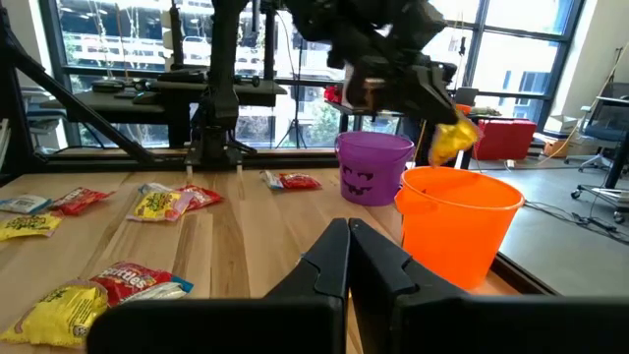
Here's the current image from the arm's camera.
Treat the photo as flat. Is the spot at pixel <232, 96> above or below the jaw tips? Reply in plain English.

In the photo, the spot at pixel <232, 96> is above the jaw tips.

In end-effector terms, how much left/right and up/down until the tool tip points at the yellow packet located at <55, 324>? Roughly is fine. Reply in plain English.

Pointing the fingers straight at the yellow packet located at <55, 324> calls for a shift of 238 millimeters left and 157 millimeters down.

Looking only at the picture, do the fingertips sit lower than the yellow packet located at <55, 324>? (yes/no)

No.

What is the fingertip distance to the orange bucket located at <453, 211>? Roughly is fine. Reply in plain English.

The distance separating the orange bucket located at <453, 211> from the fingertips is 268 millimeters.

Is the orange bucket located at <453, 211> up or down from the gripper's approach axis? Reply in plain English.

In gripper coordinates, the vertical direction toward the orange bucket located at <453, 211> is down.

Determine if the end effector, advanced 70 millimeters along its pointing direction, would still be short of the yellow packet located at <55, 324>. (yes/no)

yes

